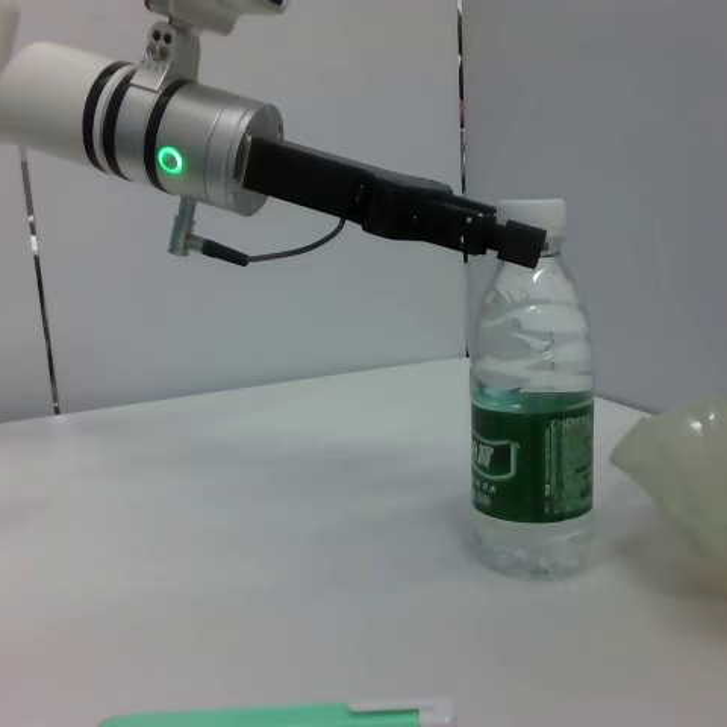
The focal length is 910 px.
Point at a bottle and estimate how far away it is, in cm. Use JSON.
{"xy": [530, 333], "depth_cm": 41.5}
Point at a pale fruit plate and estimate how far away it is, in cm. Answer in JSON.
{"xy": [723, 465], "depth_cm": 50.6}
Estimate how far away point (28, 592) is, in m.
0.450
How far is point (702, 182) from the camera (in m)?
0.637
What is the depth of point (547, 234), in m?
0.415
